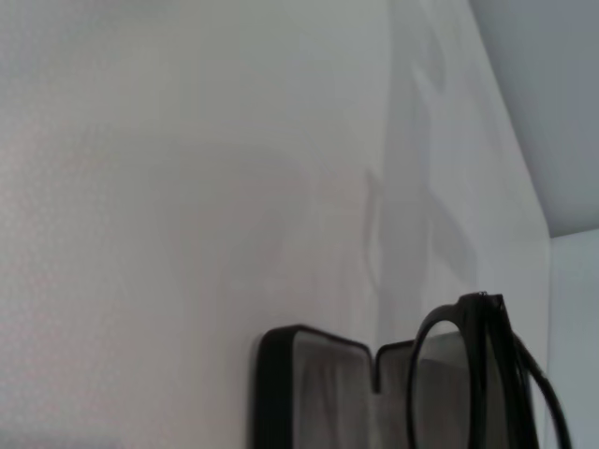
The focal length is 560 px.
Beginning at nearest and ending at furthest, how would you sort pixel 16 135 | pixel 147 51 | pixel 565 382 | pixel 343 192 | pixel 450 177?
pixel 16 135 < pixel 147 51 < pixel 343 192 < pixel 450 177 < pixel 565 382

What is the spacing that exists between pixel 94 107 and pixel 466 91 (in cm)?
39.6

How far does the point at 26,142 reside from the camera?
0.144 m

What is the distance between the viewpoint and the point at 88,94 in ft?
0.531

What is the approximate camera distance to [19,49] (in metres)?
0.146

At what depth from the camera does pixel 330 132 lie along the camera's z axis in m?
0.278

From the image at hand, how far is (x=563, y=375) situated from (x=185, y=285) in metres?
0.450

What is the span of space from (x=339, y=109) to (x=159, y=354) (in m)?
0.168

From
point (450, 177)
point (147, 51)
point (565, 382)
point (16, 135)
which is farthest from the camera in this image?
point (565, 382)

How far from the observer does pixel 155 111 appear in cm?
18.2

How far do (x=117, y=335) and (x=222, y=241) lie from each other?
0.053 metres

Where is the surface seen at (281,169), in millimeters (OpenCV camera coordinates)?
(-10, -24, 236)

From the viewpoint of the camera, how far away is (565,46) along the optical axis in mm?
535

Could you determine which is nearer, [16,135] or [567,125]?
[16,135]

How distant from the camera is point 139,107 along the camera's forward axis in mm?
177

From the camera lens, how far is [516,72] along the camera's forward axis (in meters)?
0.564

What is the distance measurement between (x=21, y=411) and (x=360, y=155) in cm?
21.1

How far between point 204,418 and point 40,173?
87 millimetres

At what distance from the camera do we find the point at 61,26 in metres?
0.158

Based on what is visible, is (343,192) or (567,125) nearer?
(343,192)

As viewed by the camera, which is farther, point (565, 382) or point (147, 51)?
point (565, 382)

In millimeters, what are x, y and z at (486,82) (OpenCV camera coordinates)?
(174, -138, 550)

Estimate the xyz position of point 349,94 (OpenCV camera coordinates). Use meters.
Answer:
(0.023, -0.071, 0.303)
